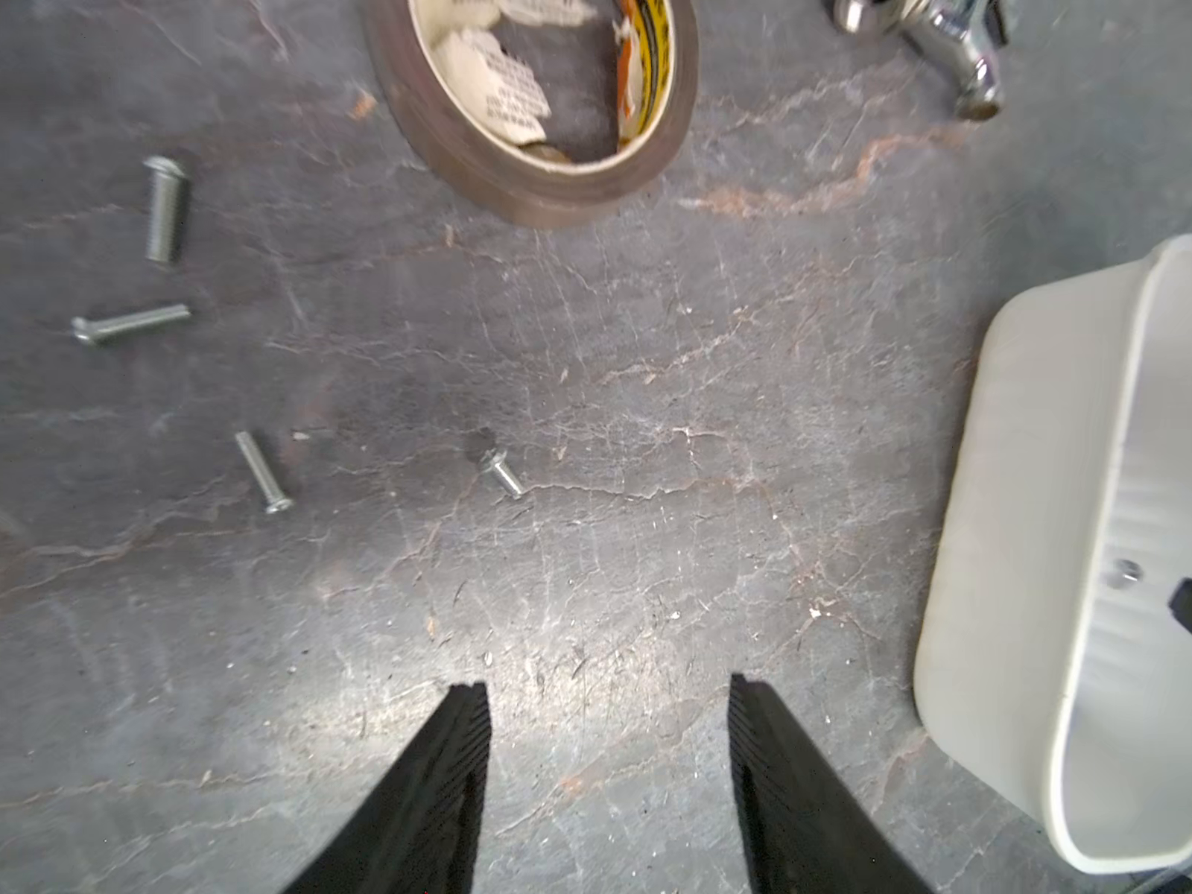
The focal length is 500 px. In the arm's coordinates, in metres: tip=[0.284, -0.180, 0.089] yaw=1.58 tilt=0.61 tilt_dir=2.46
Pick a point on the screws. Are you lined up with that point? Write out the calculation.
Screws: at (501, 471)
Where the gripper would land if lowered vertically: (508, 595)
Gap right in the picture ≈ -0.003 m
Gap up in the picture ≈ 0.038 m
Picture right, in the arm's axes = (cos(yaw), sin(yaw)) = (cos(1.58), sin(1.58)) = (-0.009, 1.000)
Picture up, in the arm's axes = (-sin(yaw), cos(yaw)) = (-1.000, -0.009)
Move = gap right × picture right + gap up × picture up = -0.003 × (-0.009, 1.000) + 0.038 × (-1.000, -0.009) = (-0.038, -0.003) m
New position = tip + move = (0.284, -0.180) + (-0.038, -0.003) = (0.246, -0.183) m
Distance to move = √((-0.038)² + (-0.003)²) = 0.038 m
Lined up (within 0.02 m)? 0.038 ≥ 0.02, so no
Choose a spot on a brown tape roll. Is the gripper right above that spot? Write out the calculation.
Brown tape roll: at (538, 116)
Where the gripper would land if lowered vertically: (508, 595)
Gap right in the picture ≈ 0.007 m
Gap up in the picture ≈ 0.141 m
Picture right, in the arm's axes = (cos(yaw), sin(yaw)) = (cos(1.58), sin(1.58)) = (-0.009, 1.000)
Picture up, in the arm's axes = (-sin(yaw), cos(yaw)) = (-1.000, -0.009)
Move = gap right × picture right + gap up × picture up = 0.007 × (-0.009, 1.000) + 0.141 × (-1.000, -0.009) = (-0.141, 0.006) m
New position = tip + move = (0.284, -0.180) + (-0.141, 0.006) = (0.143, -0.174) m
Distance to move = √((-0.141)² + 0.006²) = 0.141 m
Lined up (within 0.02 m)? 0.141 ≥ 0.02, so no
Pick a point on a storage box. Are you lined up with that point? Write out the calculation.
Storage box: at (1040, 464)
Where the gripper would land if lowered vertically: (508, 595)
Gap right in the picture ≈ 0.219 m
Gap up in the picture ≈ 0.036 m
Picture right, in the arm's axes = (cos(yaw), sin(yaw)) = (cos(1.58), sin(1.58)) = (-0.009, 1.000)
Picture up, in the arm's axes = (-sin(yaw), cos(yaw)) = (-1.000, -0.009)
Move = gap right × picture right + gap up × picture up = 0.219 × (-0.009, 1.000) + 0.036 × (-1.000, -0.009) = (-0.038, 0.219) m
New position = tip + move = (0.284, -0.180) + (-0.038, 0.219) = (0.246, 0.039) m
Distance to move = √((-0.038)² + 0.219²) = 0.222 m
Lined up (within 0.02 m)? 0.222 ≥ 0.02, so no
